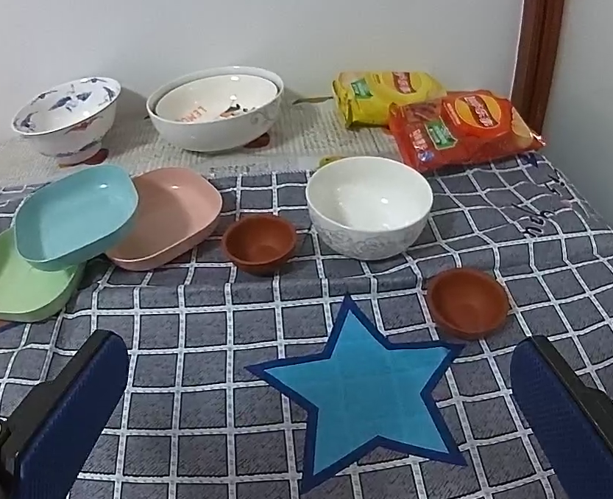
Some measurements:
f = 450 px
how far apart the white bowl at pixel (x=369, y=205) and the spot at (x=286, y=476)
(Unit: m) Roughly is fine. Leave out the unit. 0.28
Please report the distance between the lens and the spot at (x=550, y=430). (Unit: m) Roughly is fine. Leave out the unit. 0.09
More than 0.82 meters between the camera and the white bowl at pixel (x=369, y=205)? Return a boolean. false
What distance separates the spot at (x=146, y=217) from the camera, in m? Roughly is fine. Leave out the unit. 0.49
